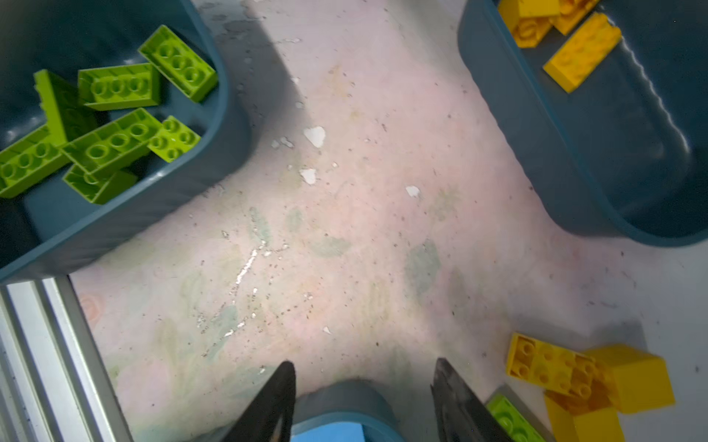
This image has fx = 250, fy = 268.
Operator: Does a tool sliding straight from the green brick at (109, 148) to the yellow brick at (596, 39) move toward the image's left edge?
Options: no | yes
Robot: no
Operator: Reading the objects left to right like words in a sentence, does the yellow brick at (596, 39) come before or after the lime green lego at (166, 51)?
Options: after | before
Robot: after
